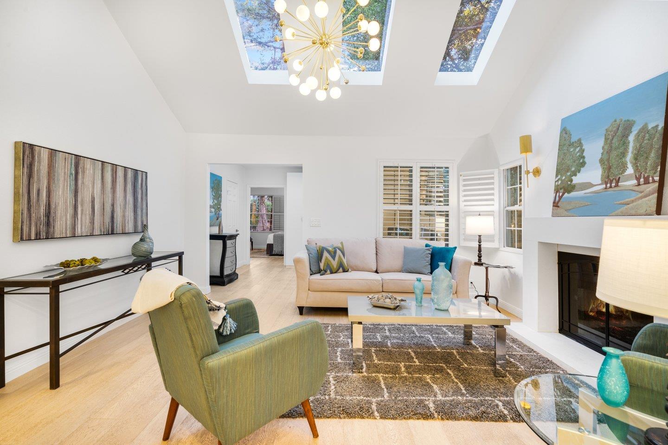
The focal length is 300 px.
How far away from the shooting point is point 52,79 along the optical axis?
2.61m

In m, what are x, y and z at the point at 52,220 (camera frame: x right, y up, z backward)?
(-2.41, 0.02, -2.58)

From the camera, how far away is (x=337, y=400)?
198 cm

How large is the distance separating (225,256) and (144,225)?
6.73 ft

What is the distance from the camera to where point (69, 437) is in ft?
5.44

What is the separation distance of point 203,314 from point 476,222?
12.7 feet

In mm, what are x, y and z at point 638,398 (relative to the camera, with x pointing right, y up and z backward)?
(1168, -678, -1162)

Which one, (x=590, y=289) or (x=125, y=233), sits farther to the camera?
(x=125, y=233)

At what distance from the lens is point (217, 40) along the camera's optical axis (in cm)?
364

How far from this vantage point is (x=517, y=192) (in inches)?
159

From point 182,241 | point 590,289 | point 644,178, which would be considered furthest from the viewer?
point 182,241

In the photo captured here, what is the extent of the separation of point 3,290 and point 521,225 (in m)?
5.17

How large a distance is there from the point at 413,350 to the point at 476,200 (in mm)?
2863

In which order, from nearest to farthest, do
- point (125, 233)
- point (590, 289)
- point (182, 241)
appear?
point (590, 289) → point (125, 233) → point (182, 241)

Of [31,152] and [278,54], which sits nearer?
[31,152]

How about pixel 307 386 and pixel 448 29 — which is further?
pixel 448 29

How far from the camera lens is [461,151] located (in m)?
4.93

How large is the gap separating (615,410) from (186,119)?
5.38 metres

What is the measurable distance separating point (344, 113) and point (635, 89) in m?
3.19

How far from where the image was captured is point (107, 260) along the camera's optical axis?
10.0ft

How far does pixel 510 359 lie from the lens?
2.59m

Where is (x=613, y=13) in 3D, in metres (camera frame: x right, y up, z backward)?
(2.35, 1.76, -2.54)

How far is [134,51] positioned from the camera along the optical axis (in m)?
3.71
